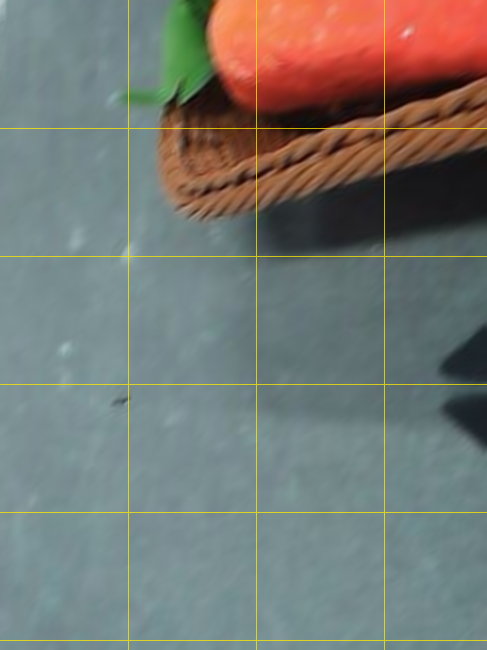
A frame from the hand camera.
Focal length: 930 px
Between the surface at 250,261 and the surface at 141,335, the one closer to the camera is the surface at 250,261.
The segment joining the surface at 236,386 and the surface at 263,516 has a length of 6 cm.
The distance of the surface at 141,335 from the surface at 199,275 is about 6 cm.
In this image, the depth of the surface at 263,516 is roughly 36 cm.
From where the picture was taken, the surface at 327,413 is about 34 cm away.
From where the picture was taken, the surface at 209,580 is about 38 cm away.
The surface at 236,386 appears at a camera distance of 39 cm.
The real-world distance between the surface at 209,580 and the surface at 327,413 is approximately 10 cm.
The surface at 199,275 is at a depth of 43 cm.
